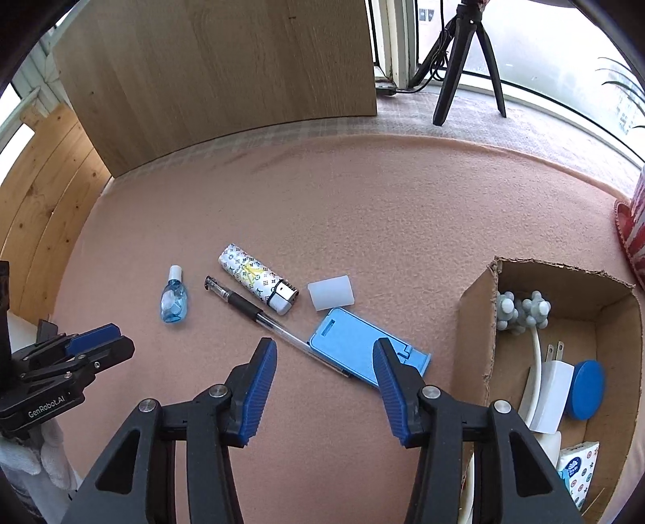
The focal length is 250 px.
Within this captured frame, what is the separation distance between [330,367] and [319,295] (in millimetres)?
51

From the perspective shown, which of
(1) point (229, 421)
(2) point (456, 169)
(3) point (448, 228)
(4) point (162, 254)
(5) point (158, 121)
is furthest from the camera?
(5) point (158, 121)

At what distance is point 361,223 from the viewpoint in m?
0.205

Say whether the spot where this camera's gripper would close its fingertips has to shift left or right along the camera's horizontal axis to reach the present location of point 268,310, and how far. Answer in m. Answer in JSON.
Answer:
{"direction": "left", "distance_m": 0.045}

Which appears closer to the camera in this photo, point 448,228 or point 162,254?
point 448,228

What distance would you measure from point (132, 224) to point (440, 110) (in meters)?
0.449

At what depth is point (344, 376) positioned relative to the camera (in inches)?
6.38

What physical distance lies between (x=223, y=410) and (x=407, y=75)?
0.447m

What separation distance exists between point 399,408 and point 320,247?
15.2 cm

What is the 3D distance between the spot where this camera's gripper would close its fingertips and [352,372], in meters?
0.037

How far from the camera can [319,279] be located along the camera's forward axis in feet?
0.633

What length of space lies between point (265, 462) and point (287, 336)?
10.1 centimetres

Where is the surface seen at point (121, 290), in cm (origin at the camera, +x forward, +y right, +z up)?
(23.6, -25.4, -1.3)

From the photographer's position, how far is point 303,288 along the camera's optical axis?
192 millimetres

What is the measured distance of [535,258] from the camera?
6.41 inches

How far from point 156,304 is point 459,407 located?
26.6 cm

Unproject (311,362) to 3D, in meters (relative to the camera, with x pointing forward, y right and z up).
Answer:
(0.170, -0.009, -0.059)

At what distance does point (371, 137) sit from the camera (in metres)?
0.237

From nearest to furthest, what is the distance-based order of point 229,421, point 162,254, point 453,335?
point 229,421 < point 453,335 < point 162,254

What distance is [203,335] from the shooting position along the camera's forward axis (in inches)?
7.57

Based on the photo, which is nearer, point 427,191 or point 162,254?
point 427,191

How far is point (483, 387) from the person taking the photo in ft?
0.293

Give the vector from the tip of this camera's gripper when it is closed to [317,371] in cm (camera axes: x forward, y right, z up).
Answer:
(3.8, -0.6, -2.8)

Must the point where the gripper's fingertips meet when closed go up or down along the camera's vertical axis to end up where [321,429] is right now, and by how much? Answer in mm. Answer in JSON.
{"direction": "down", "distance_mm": 67}

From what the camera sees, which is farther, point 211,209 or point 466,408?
point 211,209

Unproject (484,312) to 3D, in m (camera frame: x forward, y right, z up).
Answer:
(0.109, 0.083, -0.017)

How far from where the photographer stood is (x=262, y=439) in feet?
0.500
